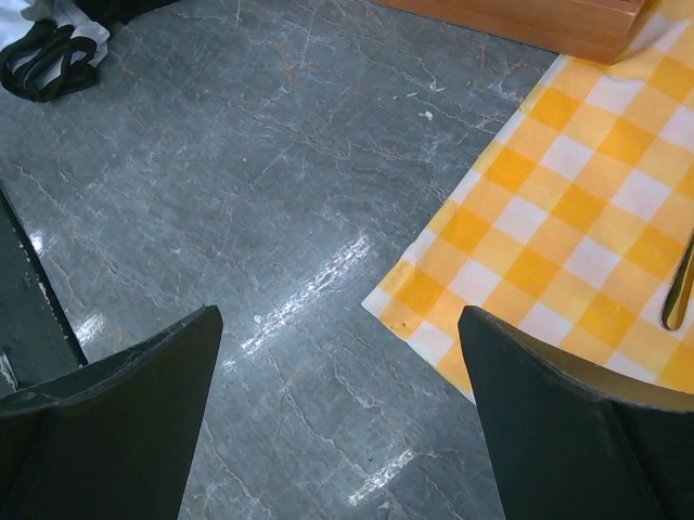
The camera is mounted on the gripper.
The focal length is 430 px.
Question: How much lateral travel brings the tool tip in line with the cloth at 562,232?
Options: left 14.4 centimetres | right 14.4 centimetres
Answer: right 14.4 centimetres

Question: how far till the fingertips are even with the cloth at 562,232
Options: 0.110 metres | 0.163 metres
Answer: 0.110 metres

